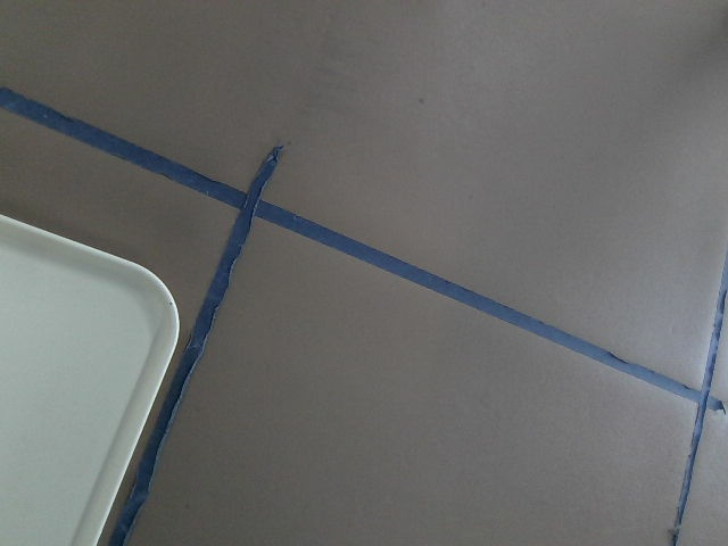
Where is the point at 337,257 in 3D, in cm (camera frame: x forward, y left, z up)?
(32.1, 1.7, 1.1)

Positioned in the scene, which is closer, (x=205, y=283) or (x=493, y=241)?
(x=205, y=283)

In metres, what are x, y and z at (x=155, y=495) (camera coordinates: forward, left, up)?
(0.274, 0.109, -0.114)

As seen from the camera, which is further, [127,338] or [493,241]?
[493,241]

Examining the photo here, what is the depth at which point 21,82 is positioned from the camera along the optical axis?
0.856ft

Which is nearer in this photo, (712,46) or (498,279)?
(498,279)

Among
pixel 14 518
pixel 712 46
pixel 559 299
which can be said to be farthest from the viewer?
pixel 712 46

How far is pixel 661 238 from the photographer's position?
0.431 metres

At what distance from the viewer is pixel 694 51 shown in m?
0.460

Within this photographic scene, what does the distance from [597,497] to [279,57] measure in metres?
0.376

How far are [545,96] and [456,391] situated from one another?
22.6cm

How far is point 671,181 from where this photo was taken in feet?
1.442

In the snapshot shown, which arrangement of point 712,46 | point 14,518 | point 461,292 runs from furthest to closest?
point 712,46
point 461,292
point 14,518

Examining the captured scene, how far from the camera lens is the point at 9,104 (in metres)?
0.258

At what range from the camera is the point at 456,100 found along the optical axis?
0.361 metres

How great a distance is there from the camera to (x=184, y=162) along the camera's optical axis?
0.950ft

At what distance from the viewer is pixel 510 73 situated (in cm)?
38.0

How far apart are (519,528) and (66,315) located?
31.2 cm

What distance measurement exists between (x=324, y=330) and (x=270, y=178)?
9.5 cm

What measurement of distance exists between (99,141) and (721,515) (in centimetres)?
54.3

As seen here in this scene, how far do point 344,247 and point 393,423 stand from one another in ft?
0.373

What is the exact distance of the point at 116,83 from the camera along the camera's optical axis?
0.278 m

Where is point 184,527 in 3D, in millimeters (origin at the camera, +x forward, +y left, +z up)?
(279, 95, -133)
